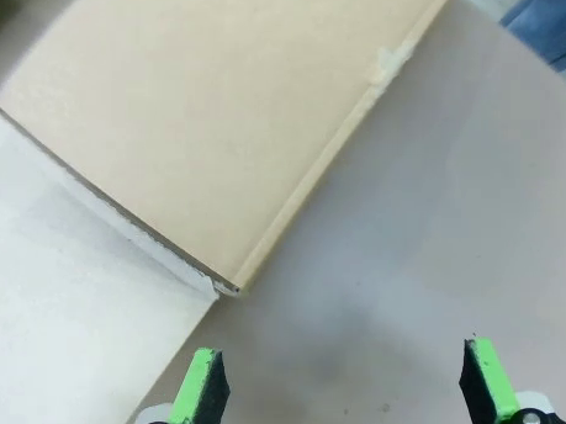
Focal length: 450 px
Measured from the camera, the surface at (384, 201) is 11.4 inches away.
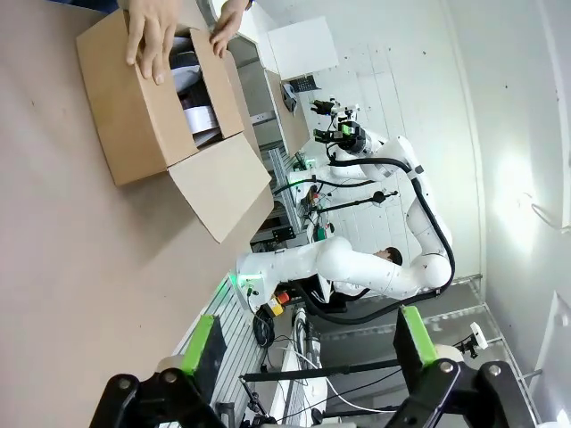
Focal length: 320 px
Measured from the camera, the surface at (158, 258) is 20.2 inches away.
